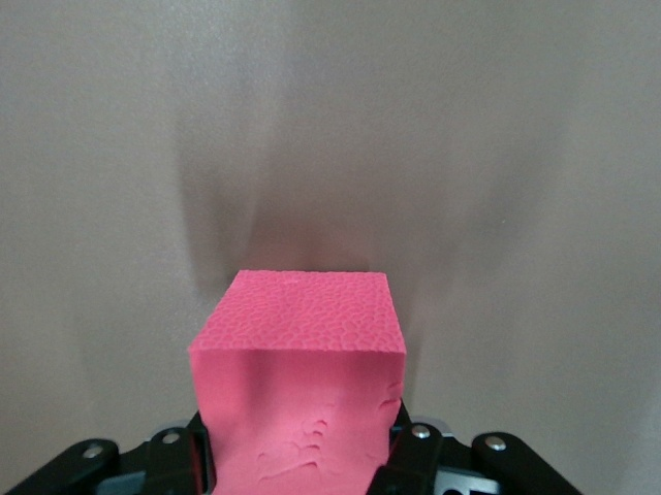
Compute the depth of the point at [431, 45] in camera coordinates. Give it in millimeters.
approximately 140 millimeters
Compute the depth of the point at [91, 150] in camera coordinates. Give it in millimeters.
approximately 145 millimeters
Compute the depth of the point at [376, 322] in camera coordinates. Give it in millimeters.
approximately 127 millimeters
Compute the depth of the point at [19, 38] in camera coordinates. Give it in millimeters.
approximately 132 millimeters
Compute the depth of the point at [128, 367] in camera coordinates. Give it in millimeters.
approximately 174 millimeters
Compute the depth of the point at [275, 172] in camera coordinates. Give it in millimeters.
approximately 151 millimeters
